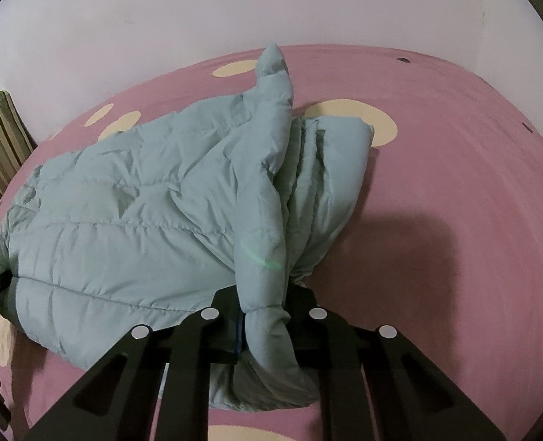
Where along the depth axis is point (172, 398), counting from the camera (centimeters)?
4.1 cm
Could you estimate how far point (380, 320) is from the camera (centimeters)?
10.7 cm
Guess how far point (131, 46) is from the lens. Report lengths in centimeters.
40.2 cm
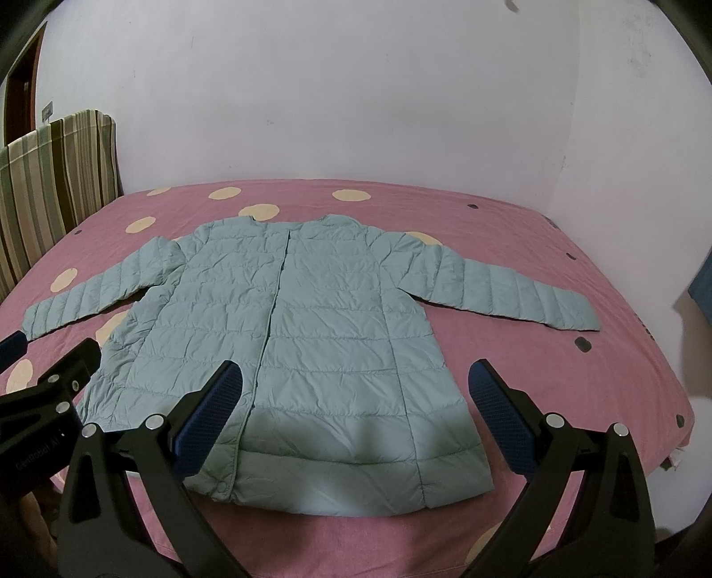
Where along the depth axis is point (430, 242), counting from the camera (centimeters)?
53.6 cm
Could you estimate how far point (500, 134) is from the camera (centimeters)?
67.9 cm
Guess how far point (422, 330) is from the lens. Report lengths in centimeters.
32.5 cm
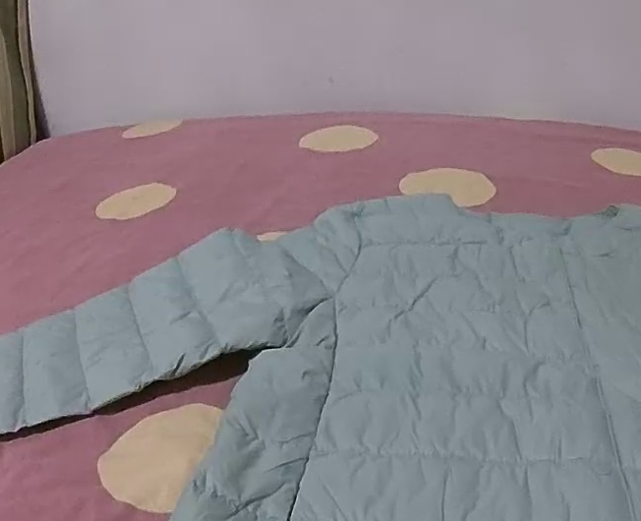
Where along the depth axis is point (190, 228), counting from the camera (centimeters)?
60.6 cm
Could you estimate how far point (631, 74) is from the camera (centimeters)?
74.1 cm
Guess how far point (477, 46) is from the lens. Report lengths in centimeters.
80.0 cm
